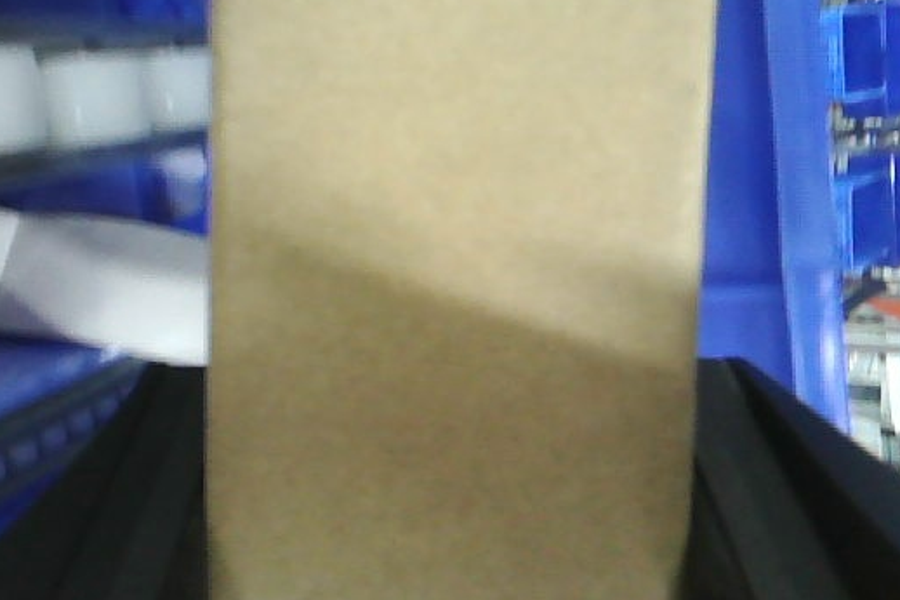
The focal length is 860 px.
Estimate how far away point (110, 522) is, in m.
0.076
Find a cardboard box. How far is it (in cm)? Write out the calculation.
Pixel: (461, 145)
Edges: (212, 213), (702, 213)
Size in pixels = 702 - 212 = 490 px
True size: about 4.8 cm
Depth = focal length * true size / size in pixels = 860 * 4.8 / 490 = 8.4 cm
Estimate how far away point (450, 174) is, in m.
0.084
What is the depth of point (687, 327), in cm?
8.4
